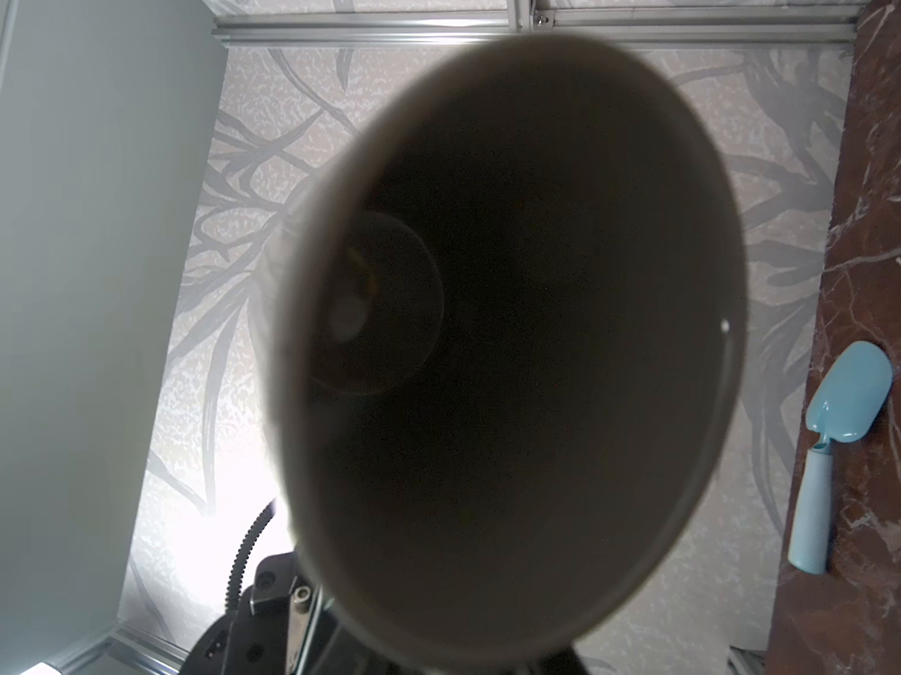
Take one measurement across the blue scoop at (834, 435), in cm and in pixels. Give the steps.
True size ≈ 20.3 cm
Edge pixels: (790, 562), (868, 342)
Apparent size = √((868 - 790)² + (562 - 342)²) = 233 px
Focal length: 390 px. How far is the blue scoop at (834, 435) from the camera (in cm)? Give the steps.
Depth = focal length · true size / apparent size = 390 · 20.3 / 233 = 34.0 cm
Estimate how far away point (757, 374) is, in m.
0.495
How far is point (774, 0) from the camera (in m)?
0.483
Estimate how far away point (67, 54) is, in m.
0.531
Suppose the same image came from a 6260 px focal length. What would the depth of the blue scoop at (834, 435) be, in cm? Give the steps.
Depth = focal length · true size / apparent size = 6260 · 20.3 / 233 = 545.4 cm
